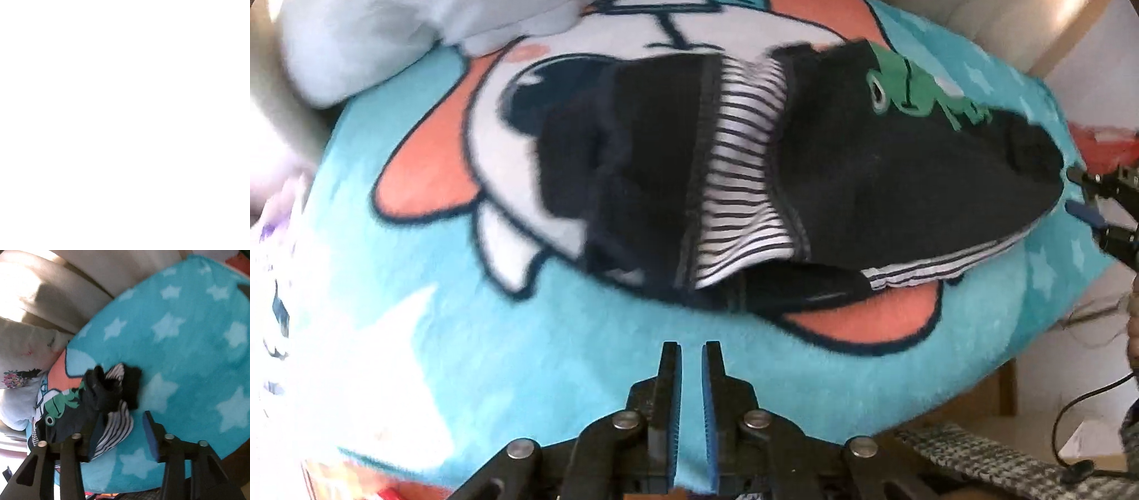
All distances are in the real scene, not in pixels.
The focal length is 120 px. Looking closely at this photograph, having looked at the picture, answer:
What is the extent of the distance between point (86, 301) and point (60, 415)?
318 millimetres

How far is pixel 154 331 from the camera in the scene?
0.195m

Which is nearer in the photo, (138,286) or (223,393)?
(223,393)

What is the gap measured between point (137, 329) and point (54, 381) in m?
0.293

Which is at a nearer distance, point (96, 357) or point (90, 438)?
point (90, 438)

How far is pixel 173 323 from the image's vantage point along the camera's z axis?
0.585 feet

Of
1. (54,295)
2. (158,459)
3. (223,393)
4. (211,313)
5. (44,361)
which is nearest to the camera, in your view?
(158,459)

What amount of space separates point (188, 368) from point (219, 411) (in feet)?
0.240

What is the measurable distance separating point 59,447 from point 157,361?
0.541ft

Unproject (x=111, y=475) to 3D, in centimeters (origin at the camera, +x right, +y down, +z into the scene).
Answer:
(-2.4, 18.0, 15.5)

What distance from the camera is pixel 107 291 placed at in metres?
0.283

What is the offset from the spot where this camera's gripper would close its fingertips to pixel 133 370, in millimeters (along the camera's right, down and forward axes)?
(15, -51, 48)

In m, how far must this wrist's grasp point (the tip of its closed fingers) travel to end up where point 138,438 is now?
0.061

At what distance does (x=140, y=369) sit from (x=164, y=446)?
12.9 cm

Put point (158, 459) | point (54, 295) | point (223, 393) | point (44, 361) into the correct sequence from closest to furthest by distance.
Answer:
point (158, 459), point (223, 393), point (54, 295), point (44, 361)

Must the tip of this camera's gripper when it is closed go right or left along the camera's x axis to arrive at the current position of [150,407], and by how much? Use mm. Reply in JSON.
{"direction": "right", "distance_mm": 38}

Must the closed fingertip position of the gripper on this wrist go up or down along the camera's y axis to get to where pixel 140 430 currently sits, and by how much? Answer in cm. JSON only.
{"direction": "down", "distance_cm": 3.5}

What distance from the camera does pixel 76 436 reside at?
0.073 m

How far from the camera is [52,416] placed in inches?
9.73

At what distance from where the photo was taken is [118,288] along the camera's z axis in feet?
0.937

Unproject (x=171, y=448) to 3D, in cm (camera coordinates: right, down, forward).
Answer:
(2.9, 4.5, 5.9)

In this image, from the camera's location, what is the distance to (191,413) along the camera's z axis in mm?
128

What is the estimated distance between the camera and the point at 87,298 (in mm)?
277

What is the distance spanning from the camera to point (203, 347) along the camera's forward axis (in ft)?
0.467

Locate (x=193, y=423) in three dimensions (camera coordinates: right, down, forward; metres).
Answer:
(0.088, 0.060, 0.123)

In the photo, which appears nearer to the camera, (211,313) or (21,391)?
(211,313)

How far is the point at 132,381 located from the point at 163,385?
0.145ft
